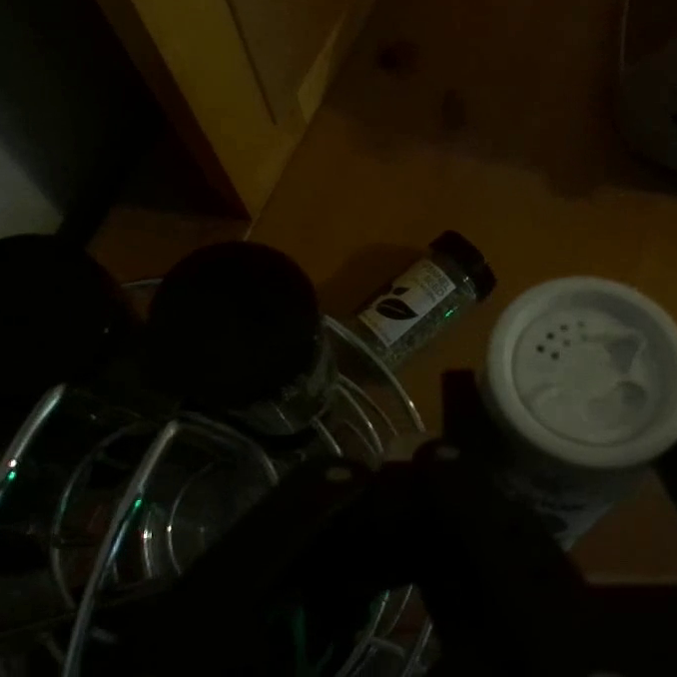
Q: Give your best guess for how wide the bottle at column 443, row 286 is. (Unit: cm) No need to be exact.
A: 4 centimeters
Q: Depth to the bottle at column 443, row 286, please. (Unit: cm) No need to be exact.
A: 40 centimeters
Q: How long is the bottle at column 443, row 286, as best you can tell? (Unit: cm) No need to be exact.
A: 8 centimeters
